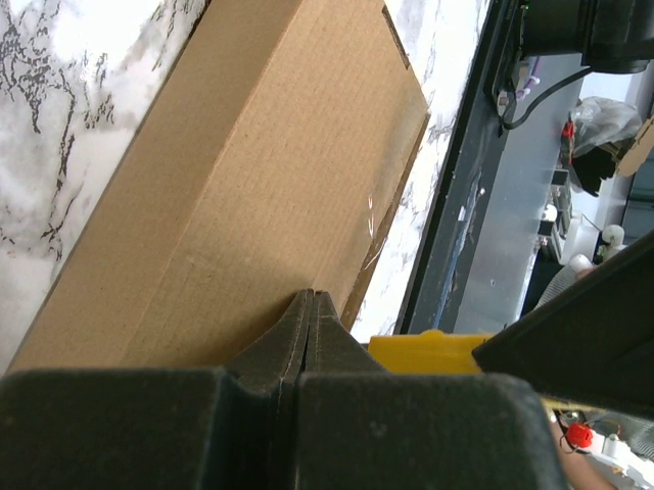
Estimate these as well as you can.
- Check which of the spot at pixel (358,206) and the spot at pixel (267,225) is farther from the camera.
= spot at pixel (358,206)
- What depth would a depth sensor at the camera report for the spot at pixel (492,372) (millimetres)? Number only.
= 126
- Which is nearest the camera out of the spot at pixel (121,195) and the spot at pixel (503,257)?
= spot at pixel (121,195)
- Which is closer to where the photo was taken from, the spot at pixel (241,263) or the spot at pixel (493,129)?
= spot at pixel (241,263)
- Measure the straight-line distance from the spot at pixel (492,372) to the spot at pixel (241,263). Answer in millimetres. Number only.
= 85
